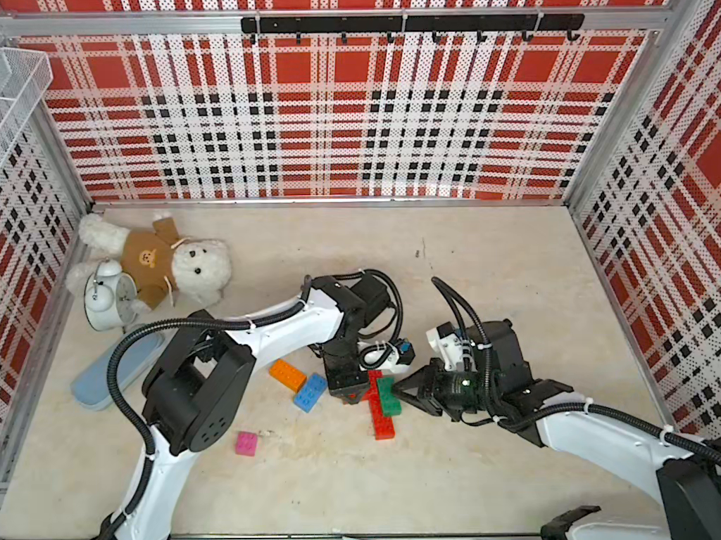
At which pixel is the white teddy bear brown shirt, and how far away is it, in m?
(165, 266), 1.021 m
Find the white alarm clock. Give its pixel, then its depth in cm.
(110, 300), 93.1 cm
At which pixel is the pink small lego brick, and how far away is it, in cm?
(247, 444), 85.8 cm
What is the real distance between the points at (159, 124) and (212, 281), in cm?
36.8
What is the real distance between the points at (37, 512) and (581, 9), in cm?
122.9
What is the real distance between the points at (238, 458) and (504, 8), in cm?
90.7
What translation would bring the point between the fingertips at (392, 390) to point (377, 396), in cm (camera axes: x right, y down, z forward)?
-2.0, 2.1, 3.7
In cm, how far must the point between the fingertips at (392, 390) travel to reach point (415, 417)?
8.9
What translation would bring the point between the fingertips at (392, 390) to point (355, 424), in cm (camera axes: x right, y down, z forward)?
-5.8, 6.8, 3.7
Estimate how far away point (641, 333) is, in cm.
103.2
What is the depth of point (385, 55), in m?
0.993
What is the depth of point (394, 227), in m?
1.195
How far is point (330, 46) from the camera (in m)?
0.971
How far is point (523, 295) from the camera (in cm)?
107.8
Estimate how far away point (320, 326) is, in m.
0.654
